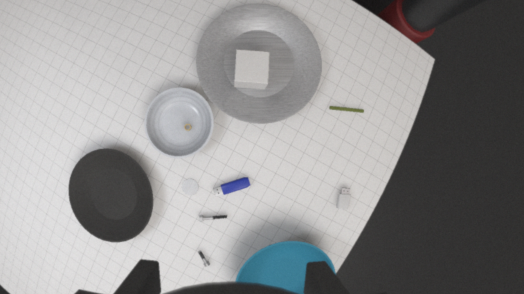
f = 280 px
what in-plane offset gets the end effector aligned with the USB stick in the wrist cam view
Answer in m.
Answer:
The offset is 0.002 metres to the left and 0.003 metres up.
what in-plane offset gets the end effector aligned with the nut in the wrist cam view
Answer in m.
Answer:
The offset is 0.068 metres to the left and 0.085 metres up.
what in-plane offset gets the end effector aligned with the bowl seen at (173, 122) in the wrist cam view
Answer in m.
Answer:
The offset is 0.088 metres to the left and 0.095 metres up.
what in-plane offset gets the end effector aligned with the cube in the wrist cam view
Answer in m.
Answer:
The offset is 0.024 metres to the right and 0.162 metres up.
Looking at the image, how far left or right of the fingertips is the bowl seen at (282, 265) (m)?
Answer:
Close to 0.076 metres to the right.
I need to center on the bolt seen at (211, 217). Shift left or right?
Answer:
For the bolt seen at (211, 217), it's left.
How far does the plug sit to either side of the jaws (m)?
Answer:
0.167 metres to the right or so.
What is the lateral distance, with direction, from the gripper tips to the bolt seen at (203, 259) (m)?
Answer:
Just about 0.045 metres to the left.
